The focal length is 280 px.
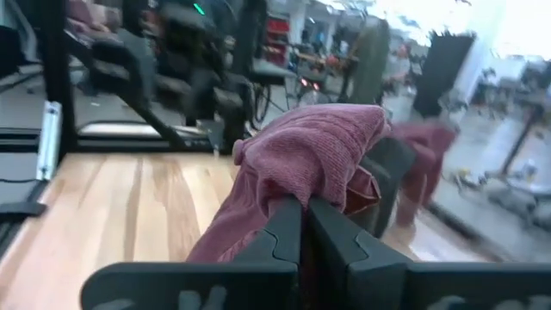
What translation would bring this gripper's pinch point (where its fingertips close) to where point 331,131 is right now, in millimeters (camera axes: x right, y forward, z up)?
(12, 8, 29)

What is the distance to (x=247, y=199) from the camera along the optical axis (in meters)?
0.124

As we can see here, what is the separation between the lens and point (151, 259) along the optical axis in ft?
1.204

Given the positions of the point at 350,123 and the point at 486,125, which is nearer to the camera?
the point at 350,123

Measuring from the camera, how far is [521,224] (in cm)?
242.6

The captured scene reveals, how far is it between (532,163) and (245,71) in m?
3.804

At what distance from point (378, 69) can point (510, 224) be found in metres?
2.609

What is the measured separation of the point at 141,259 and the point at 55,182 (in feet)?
0.837

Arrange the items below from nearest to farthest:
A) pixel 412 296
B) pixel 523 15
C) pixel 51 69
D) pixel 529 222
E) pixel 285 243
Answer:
pixel 412 296 < pixel 285 243 < pixel 51 69 < pixel 529 222 < pixel 523 15

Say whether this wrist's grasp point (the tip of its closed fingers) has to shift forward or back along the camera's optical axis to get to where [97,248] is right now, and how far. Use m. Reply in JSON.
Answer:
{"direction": "forward", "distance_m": 0.259}

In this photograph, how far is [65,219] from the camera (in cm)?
40.8

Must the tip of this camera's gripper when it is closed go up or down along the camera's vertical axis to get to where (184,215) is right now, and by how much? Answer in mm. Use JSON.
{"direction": "down", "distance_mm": 79}

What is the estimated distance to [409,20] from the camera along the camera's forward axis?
455.1cm

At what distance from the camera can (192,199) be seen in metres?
0.505

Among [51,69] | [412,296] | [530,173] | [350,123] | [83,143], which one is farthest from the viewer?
[530,173]

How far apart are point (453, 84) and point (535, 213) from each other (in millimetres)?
2801

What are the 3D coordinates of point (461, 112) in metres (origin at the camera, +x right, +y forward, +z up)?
(3.116, 4.668, 0.741)

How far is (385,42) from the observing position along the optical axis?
0.641 meters

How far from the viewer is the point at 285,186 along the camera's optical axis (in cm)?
10.4

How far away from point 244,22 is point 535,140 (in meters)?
3.802

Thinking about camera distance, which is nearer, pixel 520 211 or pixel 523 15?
pixel 520 211

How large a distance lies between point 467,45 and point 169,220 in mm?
5464

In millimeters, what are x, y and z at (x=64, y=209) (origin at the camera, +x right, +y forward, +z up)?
(-327, 426, -82)

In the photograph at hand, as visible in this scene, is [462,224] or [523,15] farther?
[523,15]

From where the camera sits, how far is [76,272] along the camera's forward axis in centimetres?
33.1

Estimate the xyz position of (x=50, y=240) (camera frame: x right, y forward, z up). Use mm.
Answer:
(-300, 367, -112)

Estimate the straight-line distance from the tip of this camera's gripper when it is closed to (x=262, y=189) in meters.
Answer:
0.017
